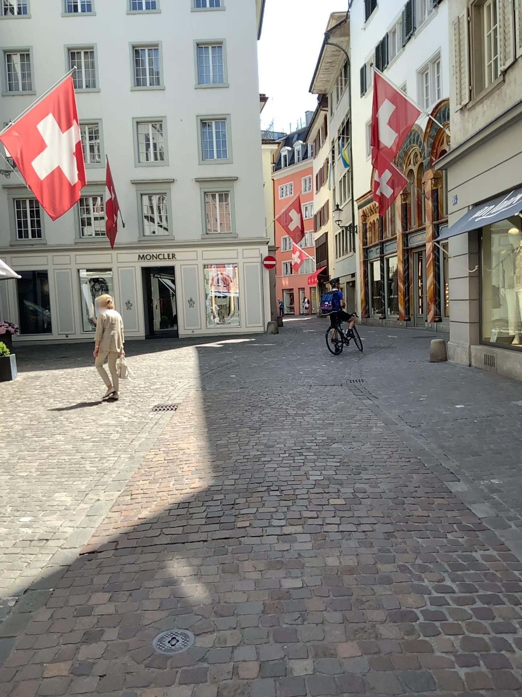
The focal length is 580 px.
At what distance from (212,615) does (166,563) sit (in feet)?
2.10

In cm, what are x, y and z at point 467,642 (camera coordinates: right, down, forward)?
(87, 125, 245)

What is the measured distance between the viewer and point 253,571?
310 centimetres

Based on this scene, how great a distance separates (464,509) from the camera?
394cm

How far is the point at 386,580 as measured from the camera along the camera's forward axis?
298cm

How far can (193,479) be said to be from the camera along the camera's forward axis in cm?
471

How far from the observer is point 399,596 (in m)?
2.82

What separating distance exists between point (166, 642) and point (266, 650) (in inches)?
17.7

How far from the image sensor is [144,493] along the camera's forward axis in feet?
14.6

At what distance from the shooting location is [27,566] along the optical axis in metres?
3.32

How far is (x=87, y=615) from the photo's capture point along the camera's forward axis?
2791 millimetres

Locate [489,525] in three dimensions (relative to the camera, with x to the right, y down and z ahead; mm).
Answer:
(1436, 1130, 3660)

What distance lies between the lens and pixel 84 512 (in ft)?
13.5

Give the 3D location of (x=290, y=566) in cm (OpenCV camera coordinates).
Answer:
(16, 119, 315)
